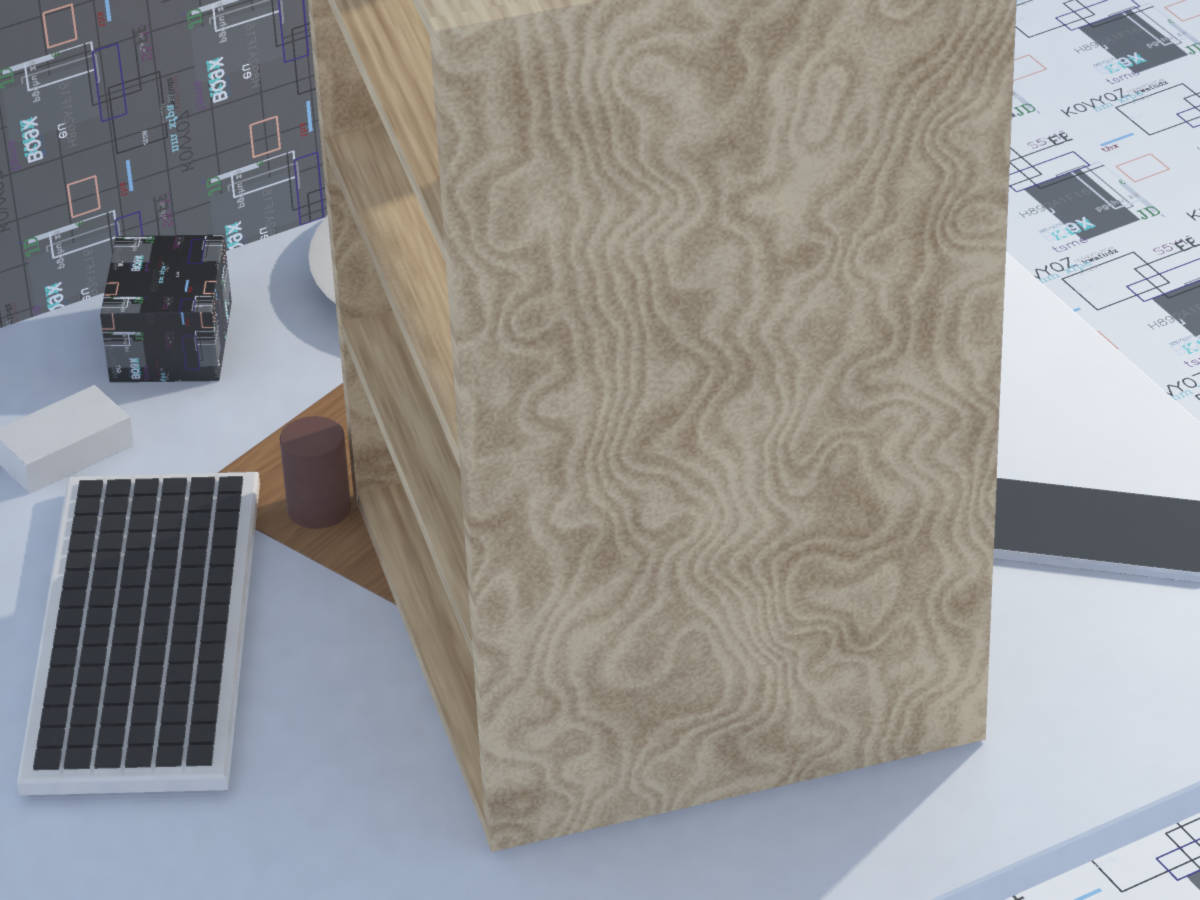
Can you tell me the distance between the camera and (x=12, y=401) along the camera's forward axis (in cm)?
271.6

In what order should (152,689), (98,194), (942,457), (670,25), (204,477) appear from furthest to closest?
(98,194), (204,477), (152,689), (942,457), (670,25)

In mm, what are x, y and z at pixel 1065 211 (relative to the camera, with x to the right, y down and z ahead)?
(522, -267, 4327)

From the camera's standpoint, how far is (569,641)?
226.1 centimetres

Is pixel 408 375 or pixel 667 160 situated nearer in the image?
pixel 667 160

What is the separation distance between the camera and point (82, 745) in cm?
240.9

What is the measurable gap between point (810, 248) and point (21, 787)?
2.059 feet

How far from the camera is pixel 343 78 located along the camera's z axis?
2400 millimetres

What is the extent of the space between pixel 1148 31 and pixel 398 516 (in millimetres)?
2246

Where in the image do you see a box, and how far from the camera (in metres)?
(166, 308), 2.694 metres

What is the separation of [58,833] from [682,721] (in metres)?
0.39

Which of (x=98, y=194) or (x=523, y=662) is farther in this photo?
(x=98, y=194)

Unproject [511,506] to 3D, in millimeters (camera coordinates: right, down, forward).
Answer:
(-50, 32, 2186)

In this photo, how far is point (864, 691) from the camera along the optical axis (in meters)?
2.35

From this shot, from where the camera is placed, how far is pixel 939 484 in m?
2.27

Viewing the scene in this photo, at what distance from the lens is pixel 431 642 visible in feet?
8.13

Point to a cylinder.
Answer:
(315, 472)

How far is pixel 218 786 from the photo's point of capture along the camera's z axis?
2.39 metres

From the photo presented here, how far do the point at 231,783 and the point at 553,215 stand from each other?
1.684 ft
